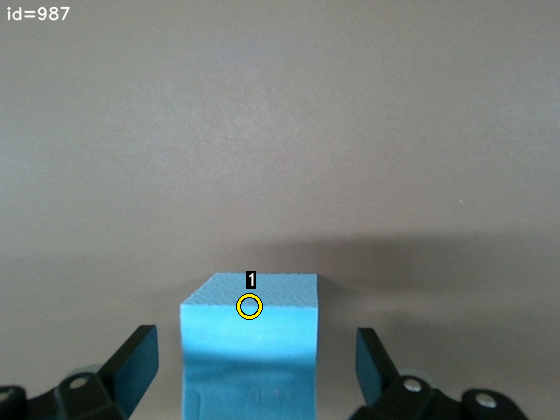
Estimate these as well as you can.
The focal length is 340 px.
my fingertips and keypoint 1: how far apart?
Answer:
1.3 inches
